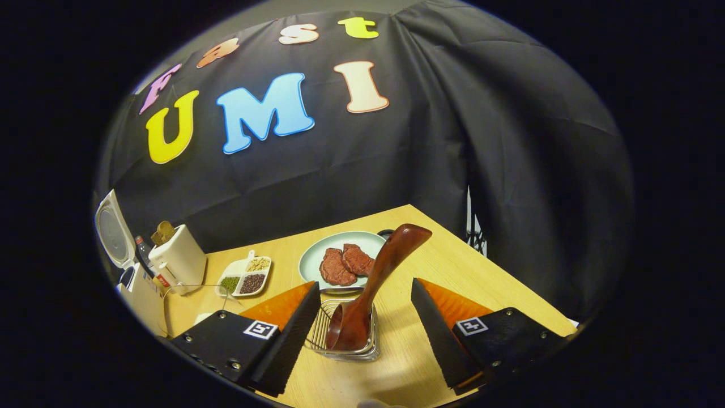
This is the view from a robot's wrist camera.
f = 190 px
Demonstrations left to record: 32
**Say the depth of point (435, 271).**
roughly 11.8 in

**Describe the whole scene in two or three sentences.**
A light wooden table holds a pale plate with two brown-red patties, a divided dish of small ingredients, a wire basket with a ladle, and some whitish containers on the left. Behind it hangs a black cloth with colourful letters on it. The two jaws of a gripper reach in from the bottom of the view.

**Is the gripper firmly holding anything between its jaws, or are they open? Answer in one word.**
Open

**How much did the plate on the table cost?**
I can't tell from the photo.

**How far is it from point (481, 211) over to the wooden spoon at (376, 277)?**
roughly 28.7 in

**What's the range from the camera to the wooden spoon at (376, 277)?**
roughly 5.2 in

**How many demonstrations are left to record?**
There are 32 demonstrations left to record.

